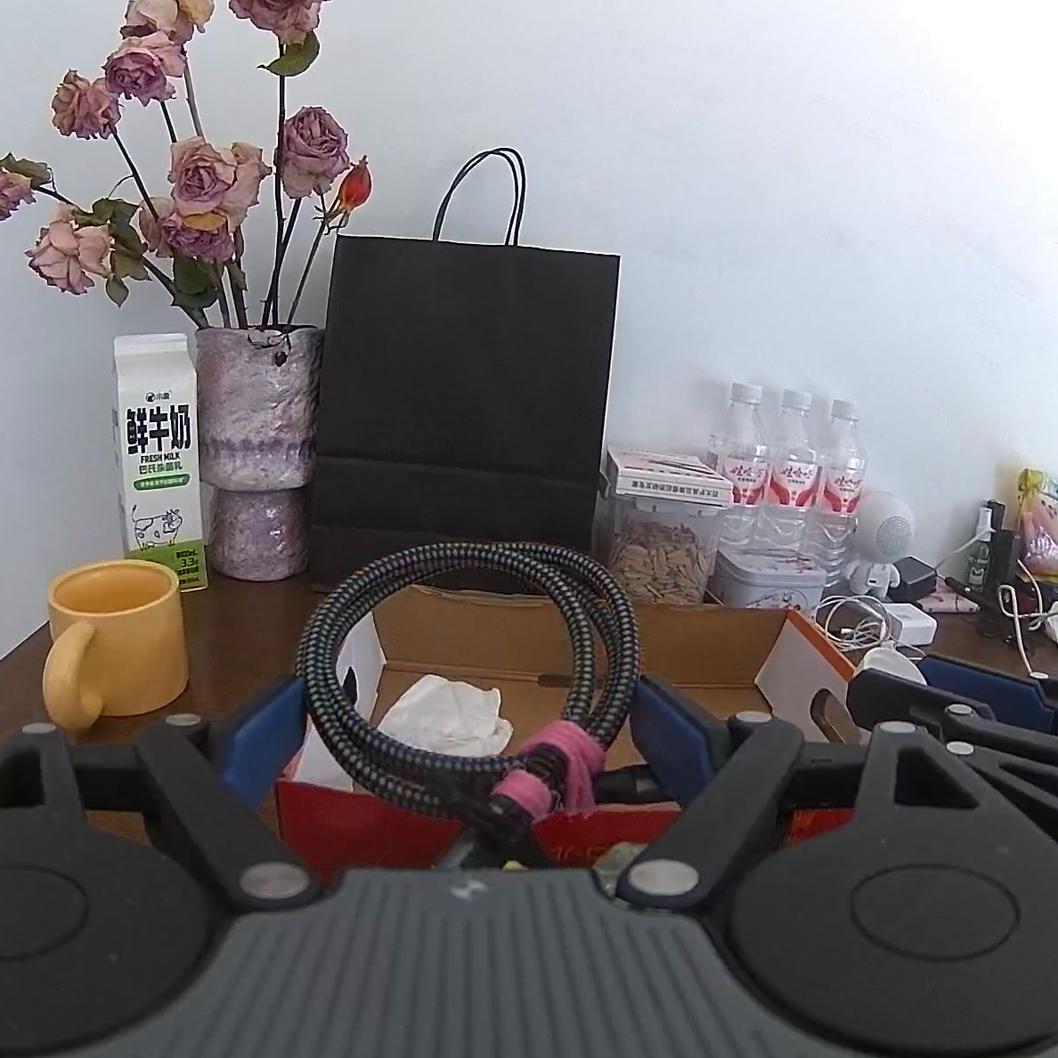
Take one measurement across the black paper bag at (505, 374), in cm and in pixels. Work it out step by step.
Real size ≈ 24.8 cm
Edges: (324, 359), (606, 383)
Apparent size = sqrt((606 - 324)^2 + (383 - 359)^2) = 283 px
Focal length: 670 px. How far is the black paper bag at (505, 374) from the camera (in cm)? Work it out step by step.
Depth = focal length * real size / apparent size = 670 * 24.8 / 283 = 58.7 cm
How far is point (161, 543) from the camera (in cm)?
55.6
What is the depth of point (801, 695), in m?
0.421
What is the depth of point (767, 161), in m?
0.596
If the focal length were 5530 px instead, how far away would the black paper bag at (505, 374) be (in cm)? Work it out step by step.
Depth = focal length * real size / apparent size = 5530 * 24.8 / 283 = 484.6 cm
